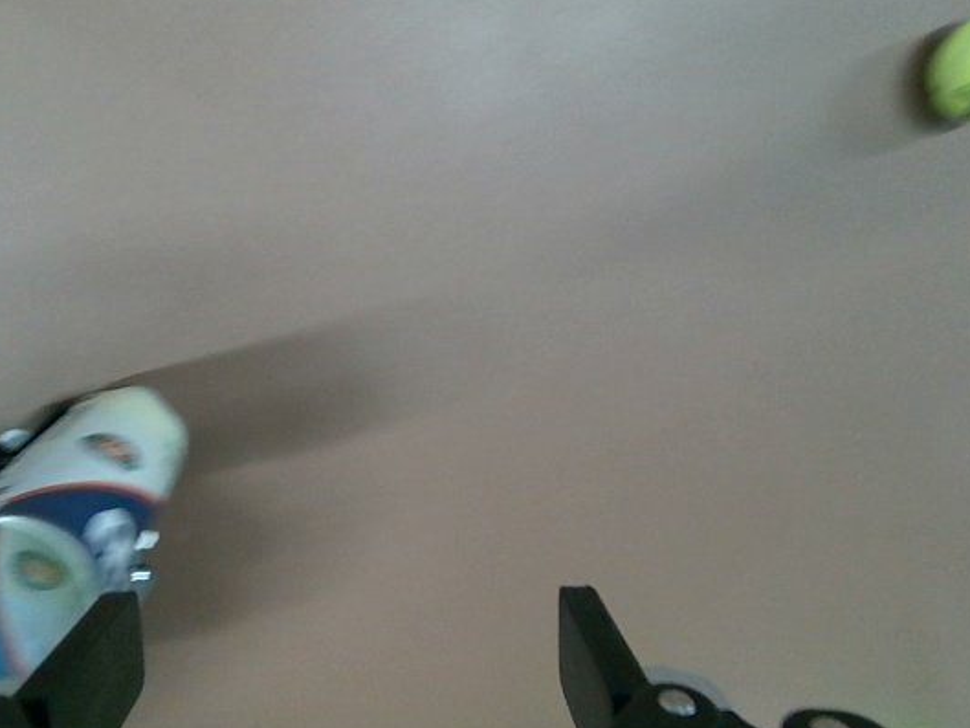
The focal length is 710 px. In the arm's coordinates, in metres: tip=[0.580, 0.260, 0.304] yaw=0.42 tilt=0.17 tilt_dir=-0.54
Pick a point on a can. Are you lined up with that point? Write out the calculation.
Can: pixel (30, 532)
Where the gripper would land: (330, 317)
Gap right in the image ≈ -0.126 m
Gap up in the image ≈ -0.047 m
Image right, in the arm's axes = (cos(yaw), sin(yaw)) = (cos(0.42), sin(0.42)) = (0.913, 0.408)
Image up, in the arm's axes = (-sin(yaw), cos(yaw)) = (-0.408, 0.913)
Move = gap right * image right + gap up * image up = -0.126 * (0.913, 0.408) + (-0.047) * (-0.408, 0.913) = (-0.096, -0.094) m
New position = tip + move = (0.580, 0.260) + (-0.096, -0.094) = (0.484, 0.166) m
Length of the move = sqrt((-0.096)^2 + (-0.094)^2) = 0.134 m
Lined up (within 0.02 m)? 0.134 >= 0.02, so no
